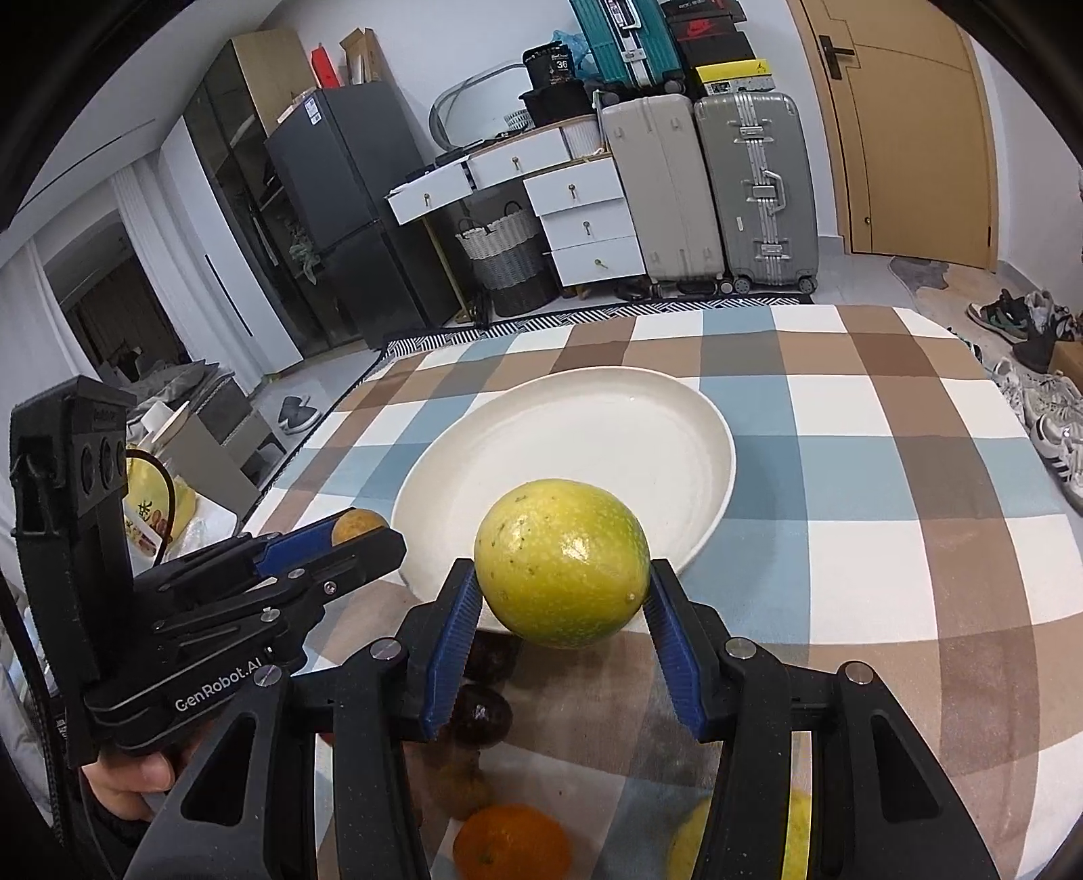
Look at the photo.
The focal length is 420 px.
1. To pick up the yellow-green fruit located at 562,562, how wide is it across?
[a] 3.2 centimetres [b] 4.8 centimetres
b
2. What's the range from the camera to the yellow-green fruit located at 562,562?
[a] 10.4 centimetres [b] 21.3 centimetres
a
